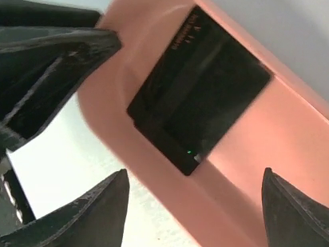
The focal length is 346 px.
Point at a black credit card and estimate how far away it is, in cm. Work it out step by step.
Pixel: (200, 91)
Endpoints: (157, 61), (232, 125)
Span in the image = √((232 − 157)² + (125 − 61)²) = 99 px
Actual span ≈ 6.4 cm
Depth = focal length × actual span / span in the image = 346 × 6.4 / 99 = 22.4 cm
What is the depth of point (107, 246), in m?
0.114
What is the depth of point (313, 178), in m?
0.203
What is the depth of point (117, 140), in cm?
21.9
